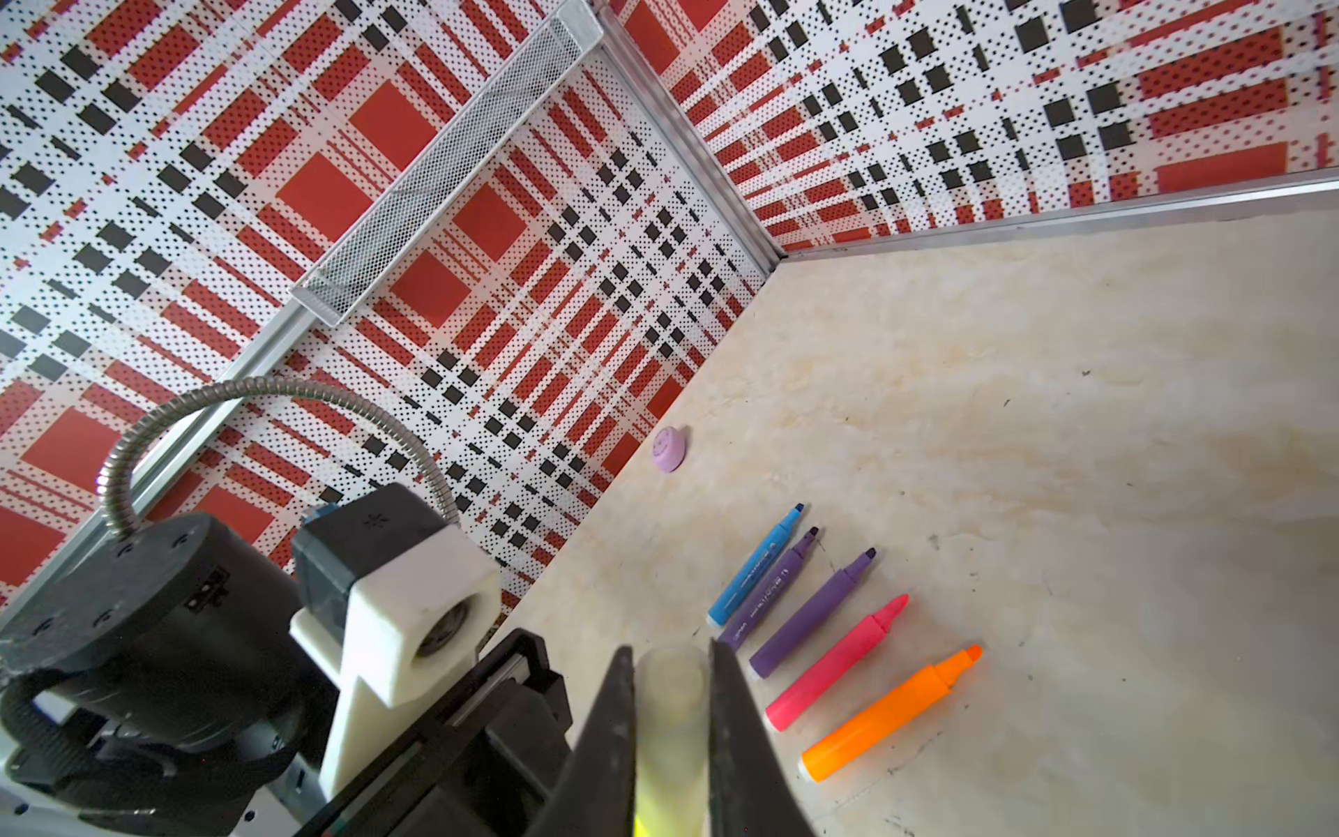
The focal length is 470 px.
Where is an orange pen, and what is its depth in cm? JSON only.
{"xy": [932, 681], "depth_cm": 26.2}
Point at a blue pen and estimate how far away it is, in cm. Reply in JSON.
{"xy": [760, 562], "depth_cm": 39.6}
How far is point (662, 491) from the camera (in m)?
0.582
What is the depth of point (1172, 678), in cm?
20.9
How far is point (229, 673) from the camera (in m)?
0.159
